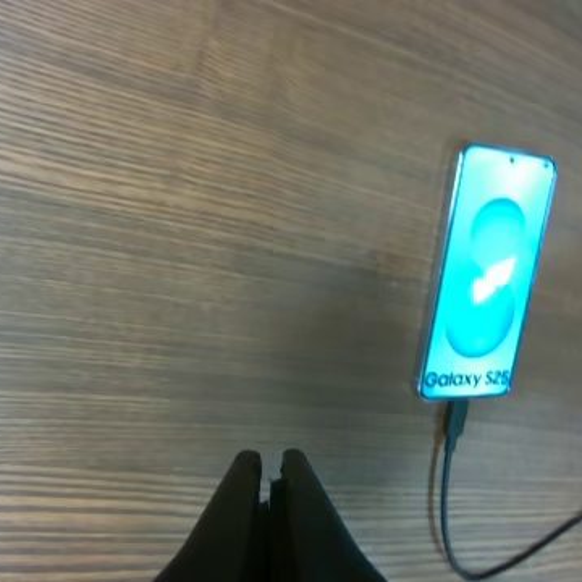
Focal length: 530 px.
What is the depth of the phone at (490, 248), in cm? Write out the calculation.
Actual size ≈ 14.4 cm
Edges: (461, 397), (510, 149)
Size in the image = √((510 − 461)² + (397 − 149)²) = 253 px
Depth = focal length × actual size / size in the image = 530 × 14.4 / 253 = 30.2 cm
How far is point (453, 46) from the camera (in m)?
0.266
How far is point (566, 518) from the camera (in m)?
0.393
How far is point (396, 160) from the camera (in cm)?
26.8
